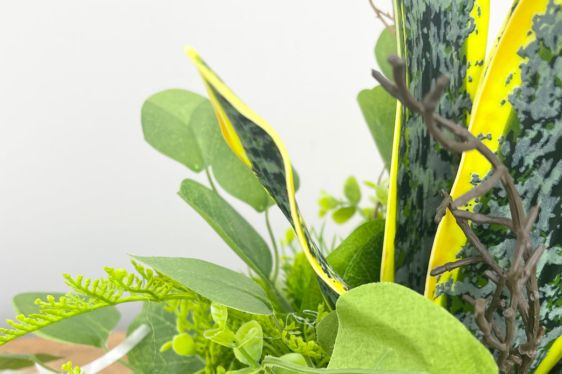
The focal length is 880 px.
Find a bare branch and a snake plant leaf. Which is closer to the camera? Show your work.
Bare branch: pixel (517, 223), depth ≈ 24.9 cm
Snake plant leaf: pixel (266, 166), depth ≈ 30.1 cm
Depths: 24.9 < 30.1
Answer: bare branch
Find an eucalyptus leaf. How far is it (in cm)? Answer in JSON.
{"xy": [411, 349], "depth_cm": 26.8}
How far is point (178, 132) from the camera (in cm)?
45.2
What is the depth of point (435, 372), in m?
0.264
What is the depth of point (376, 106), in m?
0.433
